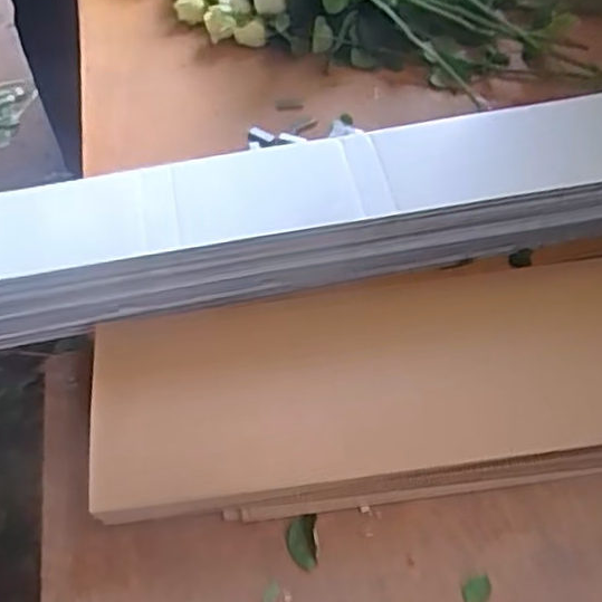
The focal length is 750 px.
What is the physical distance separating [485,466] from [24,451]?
1108 mm

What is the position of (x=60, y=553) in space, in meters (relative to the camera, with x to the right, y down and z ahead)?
(-0.204, 0.216, 0.613)

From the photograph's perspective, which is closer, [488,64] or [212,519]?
[212,519]

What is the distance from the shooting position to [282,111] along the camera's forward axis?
1.01m

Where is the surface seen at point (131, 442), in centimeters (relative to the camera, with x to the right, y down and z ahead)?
(-15.1, 12.8, 65.5)

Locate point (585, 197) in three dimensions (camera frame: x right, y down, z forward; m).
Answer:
(0.276, -0.096, 0.756)

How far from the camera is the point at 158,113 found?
3.537 ft

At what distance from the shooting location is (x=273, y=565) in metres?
0.60

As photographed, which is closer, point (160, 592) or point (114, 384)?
point (160, 592)

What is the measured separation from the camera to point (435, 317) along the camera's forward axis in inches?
28.20

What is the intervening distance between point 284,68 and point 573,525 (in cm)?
71.1

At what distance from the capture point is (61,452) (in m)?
0.68

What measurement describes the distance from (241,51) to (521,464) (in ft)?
2.35

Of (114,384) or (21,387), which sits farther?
(21,387)

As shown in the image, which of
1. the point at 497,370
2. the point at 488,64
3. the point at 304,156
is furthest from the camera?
the point at 488,64

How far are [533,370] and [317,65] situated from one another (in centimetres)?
57.0

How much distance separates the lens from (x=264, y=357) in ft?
2.33

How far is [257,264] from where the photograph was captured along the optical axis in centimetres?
73.7

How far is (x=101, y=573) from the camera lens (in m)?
0.60

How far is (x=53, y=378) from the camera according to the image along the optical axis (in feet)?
2.42

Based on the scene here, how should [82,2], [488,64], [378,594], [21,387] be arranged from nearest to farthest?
[378,594] → [488,64] → [82,2] → [21,387]

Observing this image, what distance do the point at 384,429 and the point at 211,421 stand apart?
156mm

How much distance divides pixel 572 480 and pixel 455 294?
0.671 feet
